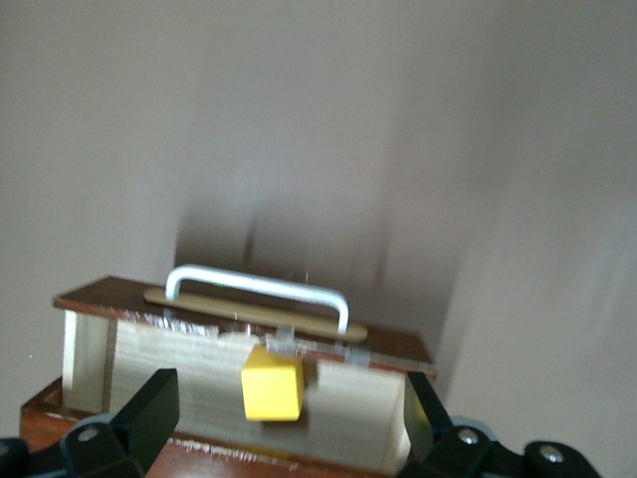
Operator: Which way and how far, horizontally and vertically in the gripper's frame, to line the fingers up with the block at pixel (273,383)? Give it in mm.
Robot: left 30 mm, down 88 mm
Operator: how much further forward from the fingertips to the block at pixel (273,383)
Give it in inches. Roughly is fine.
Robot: 7 in
